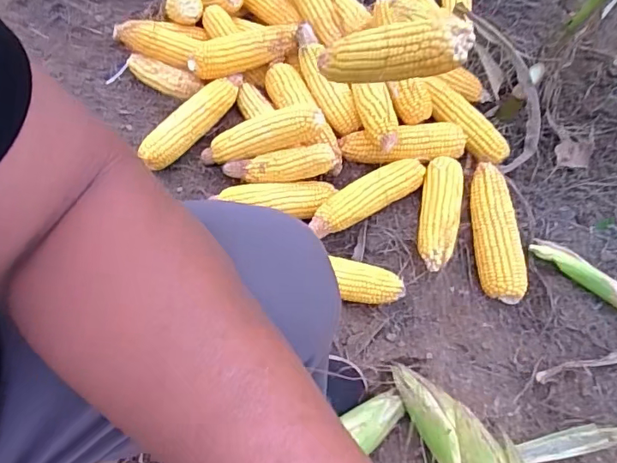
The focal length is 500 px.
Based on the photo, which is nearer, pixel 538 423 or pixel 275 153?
pixel 538 423

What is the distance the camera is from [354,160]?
82.4cm

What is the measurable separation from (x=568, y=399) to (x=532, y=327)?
10.2 cm

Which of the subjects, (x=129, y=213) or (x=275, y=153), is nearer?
(x=129, y=213)

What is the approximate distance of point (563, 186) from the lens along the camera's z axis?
844 millimetres

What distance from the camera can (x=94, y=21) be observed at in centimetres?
97.2

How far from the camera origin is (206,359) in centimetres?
19.3

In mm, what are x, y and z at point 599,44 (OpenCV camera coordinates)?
(545, -353, 985)

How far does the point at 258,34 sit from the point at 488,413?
0.667 meters

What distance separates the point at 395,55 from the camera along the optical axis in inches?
19.83

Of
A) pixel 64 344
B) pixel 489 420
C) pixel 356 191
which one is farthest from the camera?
pixel 356 191

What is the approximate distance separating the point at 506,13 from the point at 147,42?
68.4 centimetres

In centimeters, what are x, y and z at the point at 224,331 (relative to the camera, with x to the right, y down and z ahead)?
(-3.4, 4.1, 20.2)

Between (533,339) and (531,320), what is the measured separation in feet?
0.098

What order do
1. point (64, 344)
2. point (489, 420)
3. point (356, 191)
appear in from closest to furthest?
point (64, 344) < point (489, 420) < point (356, 191)

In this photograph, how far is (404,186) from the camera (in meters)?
0.776

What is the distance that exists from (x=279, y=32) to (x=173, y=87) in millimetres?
207

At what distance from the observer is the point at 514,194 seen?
81.2 centimetres

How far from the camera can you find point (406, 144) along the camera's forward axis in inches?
31.71

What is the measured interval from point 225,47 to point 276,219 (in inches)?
24.02

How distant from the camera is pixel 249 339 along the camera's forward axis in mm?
201

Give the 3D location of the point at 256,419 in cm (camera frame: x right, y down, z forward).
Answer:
(-1.9, 6.7, 17.7)

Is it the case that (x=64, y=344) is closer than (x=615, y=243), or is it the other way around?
(x=64, y=344)
